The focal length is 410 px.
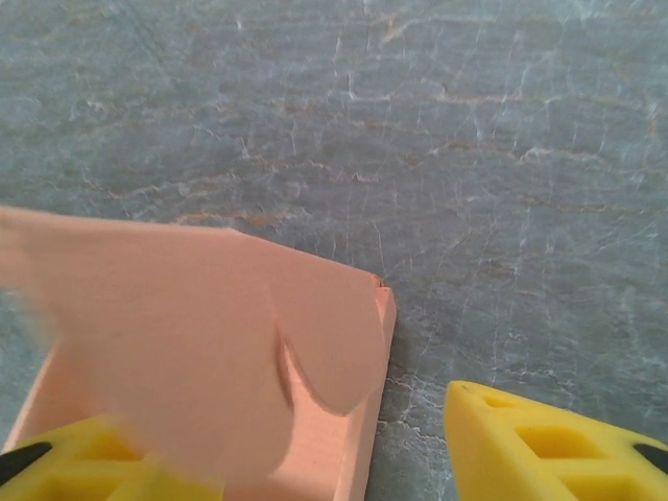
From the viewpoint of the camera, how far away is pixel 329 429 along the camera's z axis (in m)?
0.18

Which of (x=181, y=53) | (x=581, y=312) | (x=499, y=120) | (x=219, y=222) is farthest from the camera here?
(x=181, y=53)

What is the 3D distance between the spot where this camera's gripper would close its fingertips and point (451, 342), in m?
0.11

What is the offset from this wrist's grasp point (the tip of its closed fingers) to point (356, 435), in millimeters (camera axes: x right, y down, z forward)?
(6, 34, 57)

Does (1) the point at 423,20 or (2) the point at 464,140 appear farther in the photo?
(1) the point at 423,20

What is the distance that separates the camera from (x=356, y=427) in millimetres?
151

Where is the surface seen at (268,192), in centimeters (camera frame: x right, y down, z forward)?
(-4.3, -3.4, 25.3)

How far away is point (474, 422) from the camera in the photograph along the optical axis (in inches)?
2.96

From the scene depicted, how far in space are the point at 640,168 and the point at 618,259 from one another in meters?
0.05

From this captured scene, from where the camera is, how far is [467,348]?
7.24 inches

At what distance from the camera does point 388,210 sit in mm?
226

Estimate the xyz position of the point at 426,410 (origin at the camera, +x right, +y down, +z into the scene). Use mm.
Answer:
(38, 71, 177)

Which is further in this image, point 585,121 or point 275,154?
point 275,154

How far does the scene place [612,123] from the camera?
0.21m

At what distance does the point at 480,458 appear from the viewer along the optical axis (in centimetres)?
7.3

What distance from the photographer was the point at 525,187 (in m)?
0.21

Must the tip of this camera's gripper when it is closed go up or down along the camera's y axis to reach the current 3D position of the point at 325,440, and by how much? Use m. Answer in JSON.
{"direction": "down", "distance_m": 0.051}

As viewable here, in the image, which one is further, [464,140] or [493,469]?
[464,140]

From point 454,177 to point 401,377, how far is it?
0.11 m

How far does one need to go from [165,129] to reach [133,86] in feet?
0.24

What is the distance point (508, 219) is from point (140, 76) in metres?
0.32

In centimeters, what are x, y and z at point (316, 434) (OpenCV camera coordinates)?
(-1.0, 8.4, 18.3)

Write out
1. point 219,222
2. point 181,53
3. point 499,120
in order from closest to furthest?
point 499,120 → point 219,222 → point 181,53

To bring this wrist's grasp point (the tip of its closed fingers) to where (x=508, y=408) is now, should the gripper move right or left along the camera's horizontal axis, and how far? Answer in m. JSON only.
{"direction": "right", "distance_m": 0.032}

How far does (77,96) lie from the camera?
35.8cm

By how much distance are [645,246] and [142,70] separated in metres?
0.38
